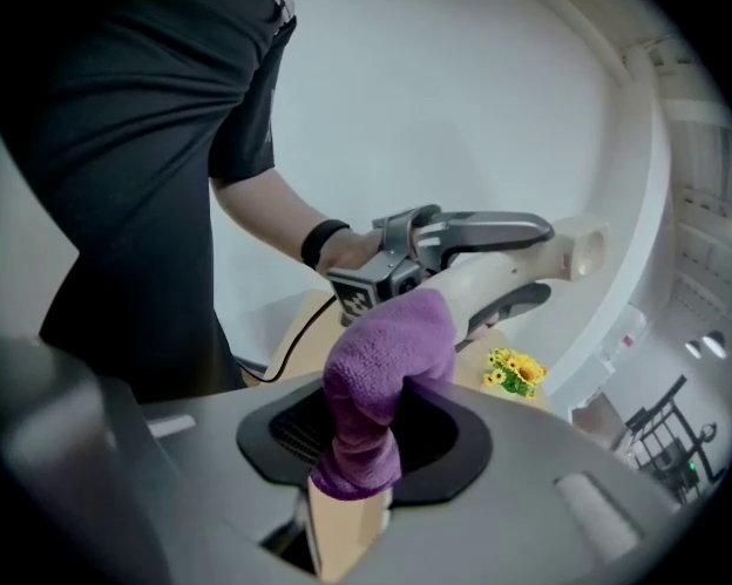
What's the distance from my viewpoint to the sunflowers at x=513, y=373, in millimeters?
376 mm
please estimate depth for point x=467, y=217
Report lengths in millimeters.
127 mm
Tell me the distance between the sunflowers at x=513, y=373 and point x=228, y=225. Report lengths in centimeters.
112.0 cm
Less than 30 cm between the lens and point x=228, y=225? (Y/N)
N
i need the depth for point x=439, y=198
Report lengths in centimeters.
54.5 cm
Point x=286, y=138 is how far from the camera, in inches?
18.1 in
